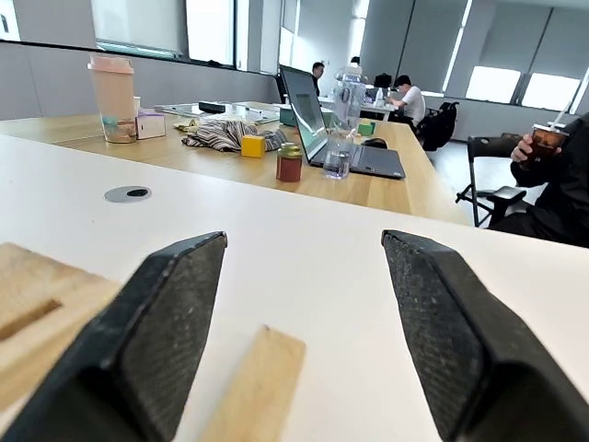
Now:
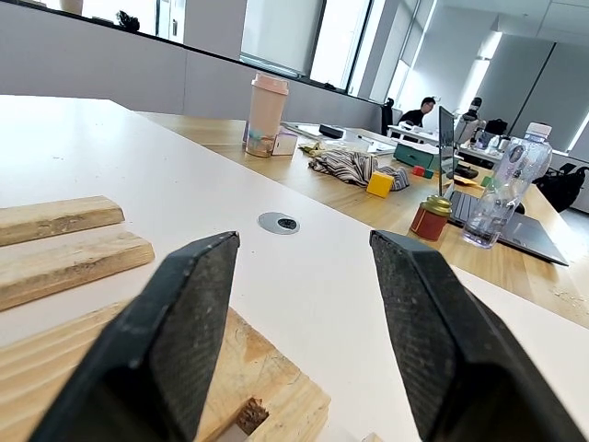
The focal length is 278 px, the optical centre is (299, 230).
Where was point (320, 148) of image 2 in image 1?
[196, 124]
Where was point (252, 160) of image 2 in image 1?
[116, 148]
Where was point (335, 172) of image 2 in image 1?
[209, 144]
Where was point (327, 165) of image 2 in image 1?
[199, 138]
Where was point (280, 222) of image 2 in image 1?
[130, 193]
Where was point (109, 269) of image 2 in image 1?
out of view
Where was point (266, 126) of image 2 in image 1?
[120, 110]
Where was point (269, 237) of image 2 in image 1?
[116, 207]
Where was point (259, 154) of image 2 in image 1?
[122, 140]
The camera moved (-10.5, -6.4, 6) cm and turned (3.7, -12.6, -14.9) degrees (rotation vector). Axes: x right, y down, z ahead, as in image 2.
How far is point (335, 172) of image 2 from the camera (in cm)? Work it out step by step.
Same point in image 1: (209, 144)
Lens distortion: small
Without the rotation = (209, 144) rotated by (-3.7, 12.6, 14.9) degrees = (295, 155)
Shift in x = 295 - 335 = -40 px
Pixels from centre = 295 - 299 = -4 px
Depth = (focal length * move right - pixels from centre * move ahead) / shift = (278 * (-10.5) - (-4) * 6) / (-40) = (-2919 - (-24)) / (-40) = -2895 / (-40) = 72.4 cm
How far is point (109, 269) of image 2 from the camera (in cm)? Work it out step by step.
Same point in image 1: out of view, so can't triangulate
Estimated depth ~ 23.0 cm
